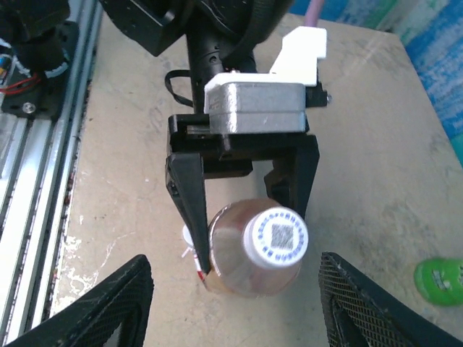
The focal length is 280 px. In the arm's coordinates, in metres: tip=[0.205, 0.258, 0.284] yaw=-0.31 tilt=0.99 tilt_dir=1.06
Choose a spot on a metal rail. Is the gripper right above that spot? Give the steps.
Metal rail: pixel (28, 180)
Where the gripper would land: (172, 303)
Error right in the picture ≈ -0.194 m
Error up in the picture ≈ 0.140 m
Picture right, in the arm's axes = (cos(yaw), sin(yaw)) = (cos(-0.31), sin(-0.31)) = (0.952, -0.305)
Picture up, in the arm's axes = (-sin(yaw), cos(yaw)) = (0.305, 0.952)
Move = error right × picture right + error up × picture up = -0.194 × (0.952, -0.305) + 0.140 × (0.305, 0.952) = (-0.142, 0.192) m
New position = tip + move = (0.205, 0.258) + (-0.142, 0.192) = (0.063, 0.450) m
Distance to move = √((-0.142)² + 0.192²) = 0.239 m
Lined up (within 0.02 m)? 0.239 ≥ 0.02, so no
